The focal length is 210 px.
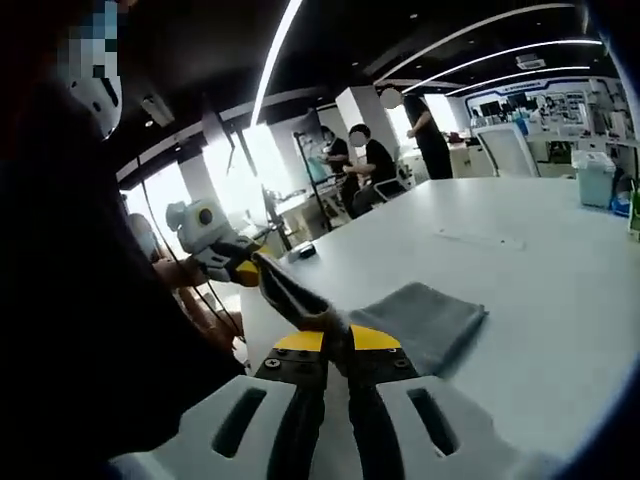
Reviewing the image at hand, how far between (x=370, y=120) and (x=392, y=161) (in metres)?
2.367

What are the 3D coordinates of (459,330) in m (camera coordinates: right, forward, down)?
(0.183, 0.239, 0.140)

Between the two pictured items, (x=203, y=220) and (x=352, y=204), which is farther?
(x=352, y=204)

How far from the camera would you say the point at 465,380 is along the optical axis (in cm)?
17.5

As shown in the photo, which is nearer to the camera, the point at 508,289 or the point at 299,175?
the point at 508,289

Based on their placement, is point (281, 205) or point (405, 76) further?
point (405, 76)

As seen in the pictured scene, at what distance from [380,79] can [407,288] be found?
16.583ft

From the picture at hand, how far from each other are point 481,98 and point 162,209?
29.727 feet

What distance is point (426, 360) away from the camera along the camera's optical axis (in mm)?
222

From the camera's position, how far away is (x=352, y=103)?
398.3 centimetres

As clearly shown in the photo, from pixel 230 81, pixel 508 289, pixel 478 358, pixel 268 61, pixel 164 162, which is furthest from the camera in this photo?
pixel 164 162

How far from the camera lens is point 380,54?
283.6cm

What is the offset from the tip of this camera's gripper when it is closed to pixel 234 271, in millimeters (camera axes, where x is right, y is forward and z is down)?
(-126, 103, -9)

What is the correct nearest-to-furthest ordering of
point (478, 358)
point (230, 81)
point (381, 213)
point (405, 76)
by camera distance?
point (478, 358) < point (381, 213) < point (230, 81) < point (405, 76)

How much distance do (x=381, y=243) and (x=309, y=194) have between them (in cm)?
220.0

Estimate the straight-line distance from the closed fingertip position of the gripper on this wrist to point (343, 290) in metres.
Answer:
0.374

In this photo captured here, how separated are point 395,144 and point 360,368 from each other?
4.920 m

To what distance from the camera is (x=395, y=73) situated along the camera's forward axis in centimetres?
371.8

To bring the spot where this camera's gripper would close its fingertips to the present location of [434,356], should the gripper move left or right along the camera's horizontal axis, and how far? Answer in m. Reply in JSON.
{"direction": "right", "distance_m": 0.125}

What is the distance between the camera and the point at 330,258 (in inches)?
27.15

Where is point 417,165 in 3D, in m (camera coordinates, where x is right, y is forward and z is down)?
(1.431, 3.198, -1.115)

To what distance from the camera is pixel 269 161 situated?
4344mm

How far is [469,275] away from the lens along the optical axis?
1.147ft

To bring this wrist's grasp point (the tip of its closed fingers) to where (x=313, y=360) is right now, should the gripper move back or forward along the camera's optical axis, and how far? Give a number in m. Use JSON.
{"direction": "back", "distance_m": 0.055}

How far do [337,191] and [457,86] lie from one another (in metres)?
5.981

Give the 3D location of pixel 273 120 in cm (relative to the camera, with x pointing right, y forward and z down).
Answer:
(-136.6, 439.4, -265.6)

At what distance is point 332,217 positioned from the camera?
274.1 cm
